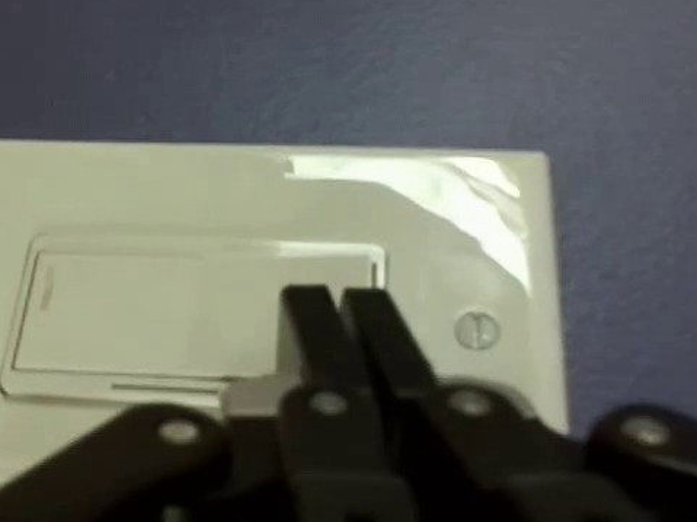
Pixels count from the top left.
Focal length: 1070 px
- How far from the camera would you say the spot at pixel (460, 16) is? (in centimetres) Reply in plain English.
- From the lens, the spot at pixel (460, 16) is about 22.8cm away.
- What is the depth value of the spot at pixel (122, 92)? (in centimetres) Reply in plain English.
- The camera is separated from the spot at pixel (122, 92) by 21.9cm.
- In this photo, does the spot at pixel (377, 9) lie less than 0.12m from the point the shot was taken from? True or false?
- false
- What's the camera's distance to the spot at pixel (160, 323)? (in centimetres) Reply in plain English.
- Along the camera's viewing axis, the spot at pixel (160, 323) is 18.7cm out.
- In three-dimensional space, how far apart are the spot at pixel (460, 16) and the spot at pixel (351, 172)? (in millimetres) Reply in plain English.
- The segment joining the spot at pixel (460, 16) and the spot at pixel (351, 172) has a length of 47mm.
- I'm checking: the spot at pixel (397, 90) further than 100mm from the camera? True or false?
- true
